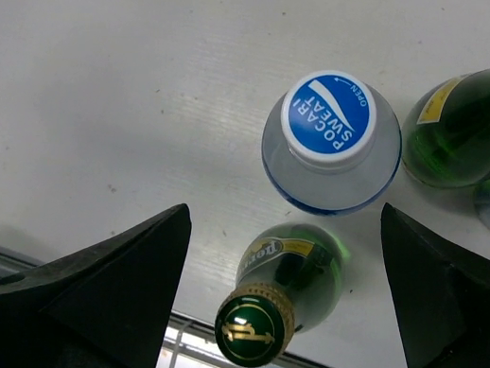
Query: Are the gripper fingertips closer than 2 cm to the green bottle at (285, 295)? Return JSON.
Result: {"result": false}
